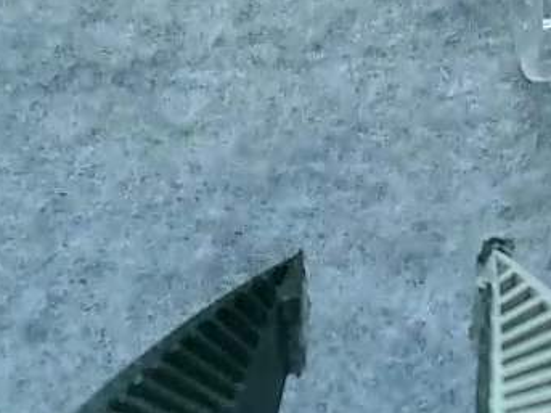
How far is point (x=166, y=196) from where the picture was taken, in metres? Around 0.192 m.
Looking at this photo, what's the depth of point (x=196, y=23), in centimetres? I'd say 19.6 cm.
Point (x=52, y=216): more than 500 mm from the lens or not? No.
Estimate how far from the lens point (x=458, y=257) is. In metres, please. Point (x=458, y=257) sits about 0.176 m away.
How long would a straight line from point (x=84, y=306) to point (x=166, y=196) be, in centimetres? It's about 3.5 cm.
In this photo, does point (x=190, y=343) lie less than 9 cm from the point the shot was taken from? No.
